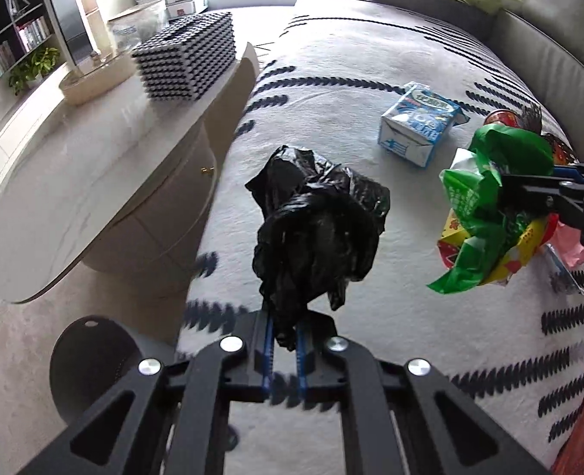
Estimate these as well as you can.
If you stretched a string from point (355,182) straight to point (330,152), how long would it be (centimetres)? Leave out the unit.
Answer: 18.9
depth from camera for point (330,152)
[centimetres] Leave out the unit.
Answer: 27.5
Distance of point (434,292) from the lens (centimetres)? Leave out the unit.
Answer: 19.7
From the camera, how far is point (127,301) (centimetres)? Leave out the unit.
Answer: 60.5
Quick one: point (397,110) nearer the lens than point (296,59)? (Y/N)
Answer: Y.
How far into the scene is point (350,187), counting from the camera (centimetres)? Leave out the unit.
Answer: 9.7
